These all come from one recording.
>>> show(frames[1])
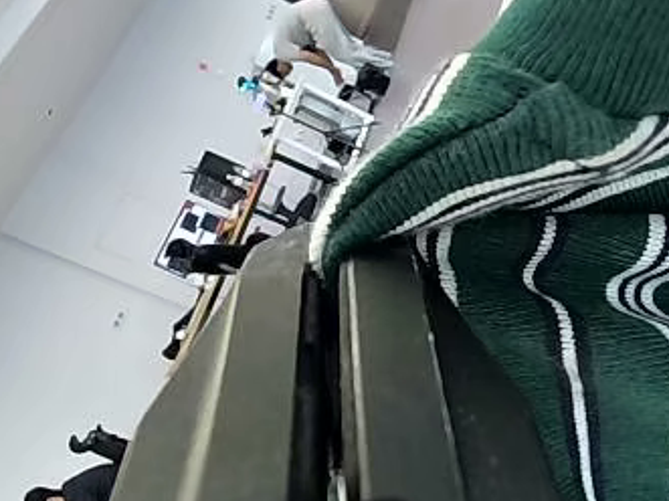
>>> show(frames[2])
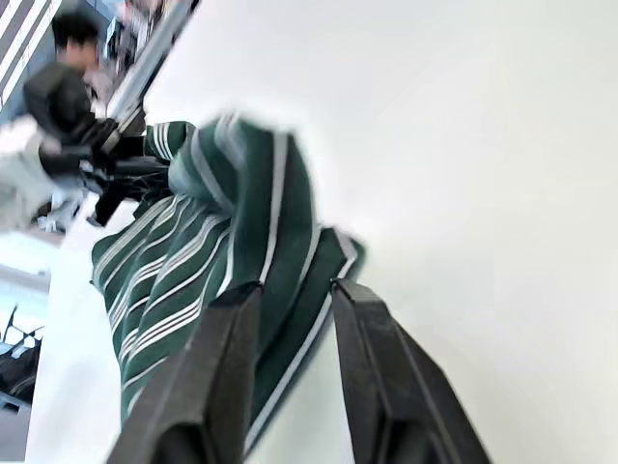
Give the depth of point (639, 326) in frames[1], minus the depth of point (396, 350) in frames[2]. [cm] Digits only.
4
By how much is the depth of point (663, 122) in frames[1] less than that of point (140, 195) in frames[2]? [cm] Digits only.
22
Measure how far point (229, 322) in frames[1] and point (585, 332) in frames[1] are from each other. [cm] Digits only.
6
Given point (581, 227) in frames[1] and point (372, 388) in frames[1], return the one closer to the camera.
point (372, 388) in frames[1]
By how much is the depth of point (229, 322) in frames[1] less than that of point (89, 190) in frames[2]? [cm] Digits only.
24
